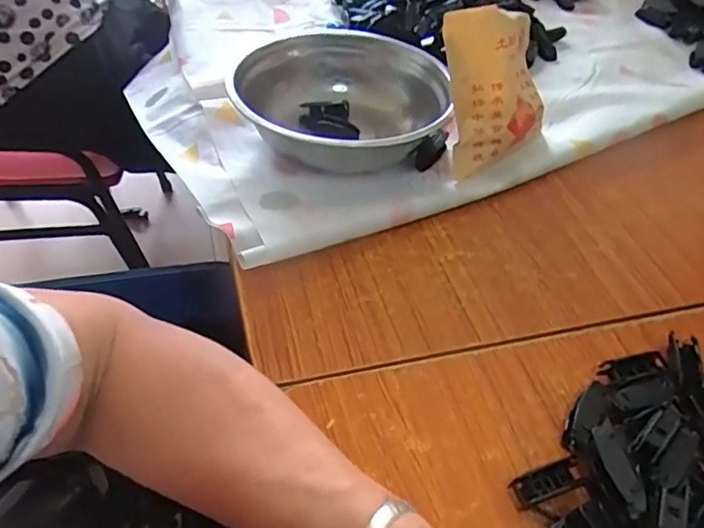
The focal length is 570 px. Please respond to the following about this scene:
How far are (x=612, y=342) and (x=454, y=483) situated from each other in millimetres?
168

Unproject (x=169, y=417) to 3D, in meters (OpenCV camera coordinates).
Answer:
(-0.089, 0.075, 0.276)

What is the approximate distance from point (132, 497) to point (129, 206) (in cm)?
72.6

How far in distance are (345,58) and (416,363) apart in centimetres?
35.1

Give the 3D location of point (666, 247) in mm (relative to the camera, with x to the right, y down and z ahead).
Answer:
(267, -14, 482)

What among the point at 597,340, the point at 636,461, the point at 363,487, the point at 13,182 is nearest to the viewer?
the point at 363,487

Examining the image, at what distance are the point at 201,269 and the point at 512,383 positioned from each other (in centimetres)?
54.4

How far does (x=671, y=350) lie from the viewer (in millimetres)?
402

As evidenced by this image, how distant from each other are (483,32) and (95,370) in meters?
0.378

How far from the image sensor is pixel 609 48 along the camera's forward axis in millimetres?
717

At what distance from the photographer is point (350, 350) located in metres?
0.389

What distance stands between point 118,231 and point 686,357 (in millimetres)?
853

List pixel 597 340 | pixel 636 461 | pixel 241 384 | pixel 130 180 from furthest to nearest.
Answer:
pixel 130 180
pixel 597 340
pixel 636 461
pixel 241 384

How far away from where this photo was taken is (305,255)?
0.441 meters

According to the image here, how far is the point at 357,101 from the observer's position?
0.576 metres

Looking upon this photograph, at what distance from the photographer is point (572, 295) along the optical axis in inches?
17.38

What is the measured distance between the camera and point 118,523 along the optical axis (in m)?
0.669

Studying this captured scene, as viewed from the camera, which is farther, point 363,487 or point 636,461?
point 636,461

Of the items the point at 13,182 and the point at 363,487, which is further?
the point at 13,182

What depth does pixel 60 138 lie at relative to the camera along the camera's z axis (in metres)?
0.790

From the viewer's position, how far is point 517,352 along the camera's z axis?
402 mm

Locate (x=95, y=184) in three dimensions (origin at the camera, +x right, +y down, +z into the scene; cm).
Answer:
(-39.9, -12.4, 88.4)

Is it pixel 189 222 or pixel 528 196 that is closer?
pixel 528 196
